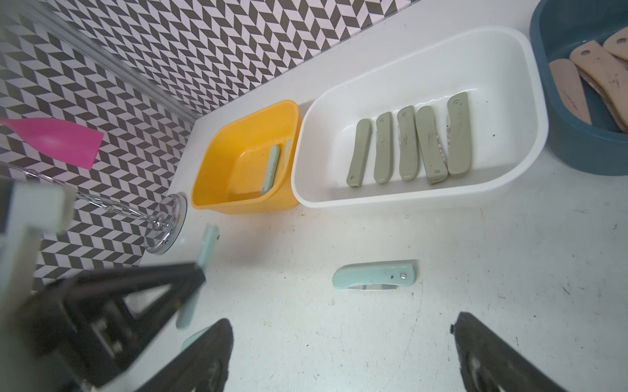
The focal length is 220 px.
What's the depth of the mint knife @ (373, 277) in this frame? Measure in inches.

The mint knife @ (373, 277) sits about 9 in away.

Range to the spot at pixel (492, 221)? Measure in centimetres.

Estimated at 21 cm.

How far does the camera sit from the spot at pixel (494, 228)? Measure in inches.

Looks like 8 in.

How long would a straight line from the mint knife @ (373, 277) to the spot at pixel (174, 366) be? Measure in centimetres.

approx 20 cm

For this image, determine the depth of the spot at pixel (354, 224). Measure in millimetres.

Estimated at 275 mm.

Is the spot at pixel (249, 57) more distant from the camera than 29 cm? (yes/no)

Yes.

